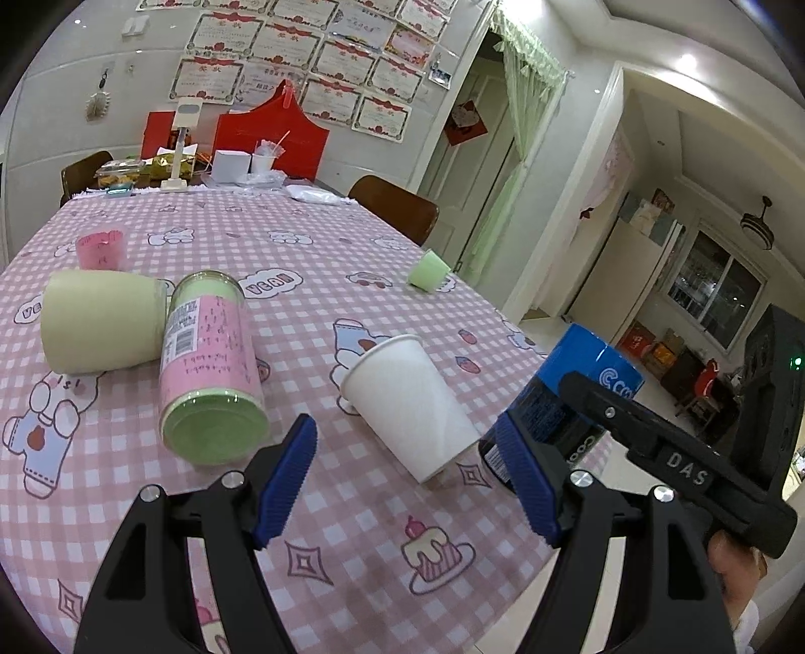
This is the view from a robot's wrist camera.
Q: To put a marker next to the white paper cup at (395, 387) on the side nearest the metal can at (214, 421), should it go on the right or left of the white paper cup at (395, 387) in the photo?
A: left
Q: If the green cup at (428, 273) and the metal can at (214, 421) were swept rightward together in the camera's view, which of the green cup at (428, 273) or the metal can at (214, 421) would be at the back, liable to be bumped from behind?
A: the metal can
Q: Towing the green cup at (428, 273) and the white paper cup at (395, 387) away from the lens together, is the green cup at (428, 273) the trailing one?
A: no
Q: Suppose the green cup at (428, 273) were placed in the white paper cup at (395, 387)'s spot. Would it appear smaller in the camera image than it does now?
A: no
